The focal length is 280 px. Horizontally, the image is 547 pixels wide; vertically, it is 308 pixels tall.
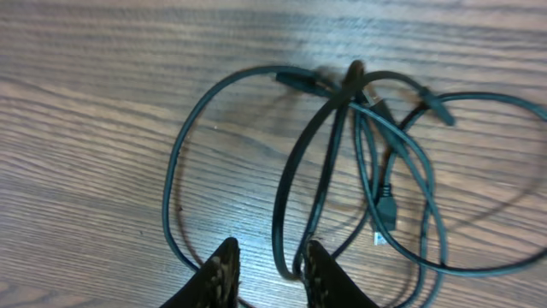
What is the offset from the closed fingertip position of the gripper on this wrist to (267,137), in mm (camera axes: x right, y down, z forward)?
(-3, -45, 89)

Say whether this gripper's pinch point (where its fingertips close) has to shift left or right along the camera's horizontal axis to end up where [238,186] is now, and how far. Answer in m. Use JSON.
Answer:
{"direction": "left", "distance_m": 0.024}

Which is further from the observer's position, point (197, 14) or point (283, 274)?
point (283, 274)

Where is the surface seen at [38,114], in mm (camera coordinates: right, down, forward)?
(-156, -27, 182)

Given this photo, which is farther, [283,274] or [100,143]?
[283,274]

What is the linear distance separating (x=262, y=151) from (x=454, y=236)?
155mm

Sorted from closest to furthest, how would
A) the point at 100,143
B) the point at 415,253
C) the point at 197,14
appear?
the point at 197,14
the point at 100,143
the point at 415,253

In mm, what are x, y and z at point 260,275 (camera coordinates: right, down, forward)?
(-11, 93, 214)

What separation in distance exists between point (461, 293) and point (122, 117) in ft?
0.929

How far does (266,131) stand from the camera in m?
0.184

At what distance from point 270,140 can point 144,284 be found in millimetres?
154

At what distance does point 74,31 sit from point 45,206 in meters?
0.125

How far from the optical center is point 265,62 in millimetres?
172

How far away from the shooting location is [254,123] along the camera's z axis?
0.182m

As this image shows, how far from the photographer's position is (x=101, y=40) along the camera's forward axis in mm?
169

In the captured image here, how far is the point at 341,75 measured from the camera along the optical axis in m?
0.174

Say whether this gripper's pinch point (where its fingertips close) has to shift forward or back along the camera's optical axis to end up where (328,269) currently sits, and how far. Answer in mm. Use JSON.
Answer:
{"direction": "back", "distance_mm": 25}

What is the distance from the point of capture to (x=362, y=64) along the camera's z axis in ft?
0.562

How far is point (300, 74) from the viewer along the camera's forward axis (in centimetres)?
17.3

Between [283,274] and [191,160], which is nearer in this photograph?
[191,160]

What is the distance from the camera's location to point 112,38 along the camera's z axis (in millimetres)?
169

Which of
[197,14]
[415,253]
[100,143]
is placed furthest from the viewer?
[415,253]

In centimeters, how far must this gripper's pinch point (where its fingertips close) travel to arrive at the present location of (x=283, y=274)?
12.8

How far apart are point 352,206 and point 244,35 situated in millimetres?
135

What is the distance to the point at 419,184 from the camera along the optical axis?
19.1 centimetres

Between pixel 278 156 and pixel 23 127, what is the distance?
0.172m

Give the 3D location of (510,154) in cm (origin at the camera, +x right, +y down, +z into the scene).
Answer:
(16.0, 0.0, 18.6)
